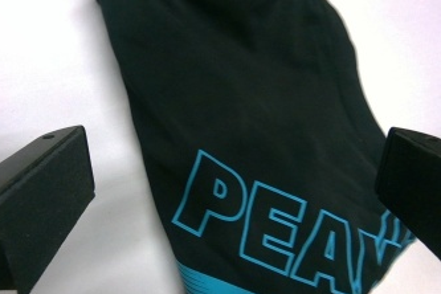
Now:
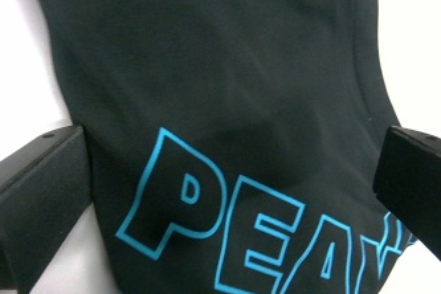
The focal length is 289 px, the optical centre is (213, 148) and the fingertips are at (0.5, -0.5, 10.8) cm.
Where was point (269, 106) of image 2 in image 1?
[273, 132]
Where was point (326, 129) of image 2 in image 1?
[321, 148]
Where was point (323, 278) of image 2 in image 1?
[327, 258]
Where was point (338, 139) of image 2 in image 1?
[332, 155]
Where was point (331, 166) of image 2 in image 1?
[328, 175]
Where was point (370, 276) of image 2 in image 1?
[370, 261]
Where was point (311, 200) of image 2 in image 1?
[312, 198]
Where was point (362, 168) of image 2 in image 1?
[356, 178]
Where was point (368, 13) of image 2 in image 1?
[346, 62]
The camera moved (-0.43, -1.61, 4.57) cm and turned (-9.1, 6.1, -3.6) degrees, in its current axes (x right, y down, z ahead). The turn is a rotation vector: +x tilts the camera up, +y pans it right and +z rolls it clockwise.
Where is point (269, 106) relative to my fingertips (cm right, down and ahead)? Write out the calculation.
Same point in image 1: (273, 132)
Lens distortion: small
With the camera's turn undone = (273, 132) rotated by (9.1, -6.1, 3.6) degrees = (245, 89)
Parallax in x = 245 - 269 = -24 px
Pixels from centre = 245 - 213 = 32 px
Depth = (focal length * move right - pixels from centre * move ahead) / parallax = (289 * (-0.43) - 32 * 4.57) / (-24) = (-124.27 - 146.24) / (-24) = -270.51 / (-24) = 11.3 cm
Right of the camera = (x - centre x) * depth / focal length = (269 - 213) * 11.3 / 289 = 2.2 cm
Down from the camera = (y - centre y) * depth / focal length = (106 - 148) * 11.3 / 289 = -1.6 cm
From the fingertips = (right, down, depth) - fingertips = (2.2, -1.6, 11.3) - (0.5, -0.5, 10.8) = (1.7, -1.1, 0.5) cm
Would the fingertips close on that exact spot? maybe
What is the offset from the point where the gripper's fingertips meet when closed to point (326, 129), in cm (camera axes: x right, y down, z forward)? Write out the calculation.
Same point in image 1: (321, 148)
Lens distortion: small
With the camera's turn undone = (321, 148) rotated by (9.1, -6.1, 3.6) degrees = (289, 108)
Parallax in x = 289 - 326 = -37 px
Pixels from centre = 289 - 213 = 76 px
Depth = (focal length * move right - pixels from centre * move ahead) / parallax = (289 * (-0.43) - 76 * 4.57) / (-37) = (-124.27 - 347.32) / (-37) = -471.59 / (-37) = 12.7 cm
Right of the camera = (x - centre x) * depth / focal length = (326 - 213) * 12.7 / 289 = 5.0 cm
Down from the camera = (y - centre y) * depth / focal length = (129 - 148) * 12.7 / 289 = -0.8 cm
From the fingertips = (right, down, depth) - fingertips = (5.0, -0.8, 12.7) - (0.5, -0.5, 10.8) = (4.5, -0.3, 1.9) cm
Would the fingertips close on that exact spot? no
